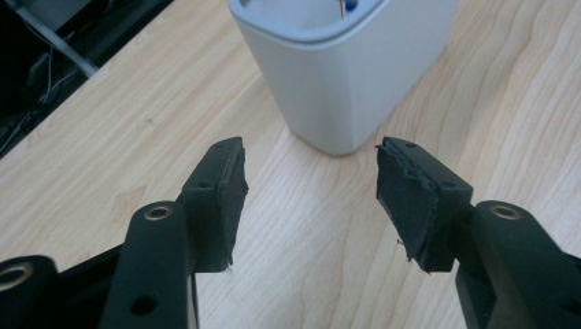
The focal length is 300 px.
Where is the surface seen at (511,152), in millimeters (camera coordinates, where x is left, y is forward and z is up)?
(-145, 193, 8)

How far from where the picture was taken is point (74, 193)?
0.898ft

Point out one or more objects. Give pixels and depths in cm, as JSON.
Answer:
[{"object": "container", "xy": [343, 76], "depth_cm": 14.5}]

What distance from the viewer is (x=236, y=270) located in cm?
20.4

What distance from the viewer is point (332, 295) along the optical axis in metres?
0.182

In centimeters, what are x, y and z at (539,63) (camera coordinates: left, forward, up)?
(-18.2, 21.6, 7.4)

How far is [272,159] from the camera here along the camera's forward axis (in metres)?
0.236

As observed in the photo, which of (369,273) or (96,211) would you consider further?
(96,211)

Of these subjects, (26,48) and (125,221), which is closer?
(125,221)

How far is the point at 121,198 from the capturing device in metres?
0.258

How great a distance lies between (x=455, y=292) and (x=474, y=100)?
135 millimetres

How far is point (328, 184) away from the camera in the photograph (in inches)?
8.49

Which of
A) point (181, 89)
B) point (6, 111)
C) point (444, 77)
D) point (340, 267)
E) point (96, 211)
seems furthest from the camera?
point (6, 111)

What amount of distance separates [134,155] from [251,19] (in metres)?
0.194

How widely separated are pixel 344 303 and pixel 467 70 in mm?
195

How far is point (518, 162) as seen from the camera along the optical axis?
7.46 inches

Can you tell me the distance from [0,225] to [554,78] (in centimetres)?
48.0

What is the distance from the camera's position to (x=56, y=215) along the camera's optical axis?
0.268 m
